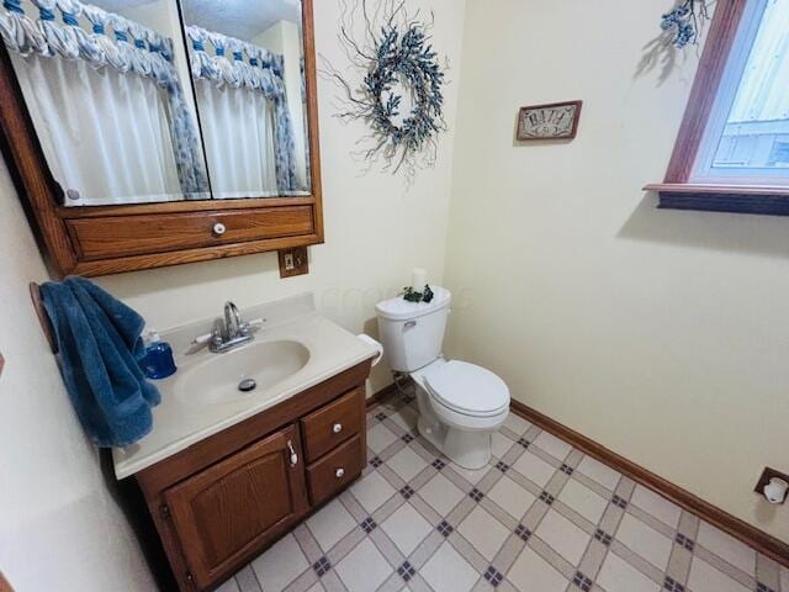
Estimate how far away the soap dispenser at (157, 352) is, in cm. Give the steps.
Endpoints: (155, 331), (155, 380)
True size ≈ 14.9 cm
Size in the image = 380 - 331 = 49 px
Focal length ≈ 330 px
Depth = focal length × true size / size in the image = 330 × 14.9 / 49 = 100.3 cm
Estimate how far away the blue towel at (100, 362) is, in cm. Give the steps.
Endpoints: (79, 277), (124, 447)
True size ≈ 37.3 cm
Size in the image = √((124 - 79)² + (447 - 277)²) = 176 px
Depth = focal length × true size / size in the image = 330 × 37.3 / 176 = 69.9 cm
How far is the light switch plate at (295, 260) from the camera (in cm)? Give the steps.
Endpoints: (293, 247), (293, 276)
True size ≈ 12.0 cm
Size in the image = 276 - 247 = 29 px
Depth = focal length × true size / size in the image = 330 × 12.0 / 29 = 136.6 cm
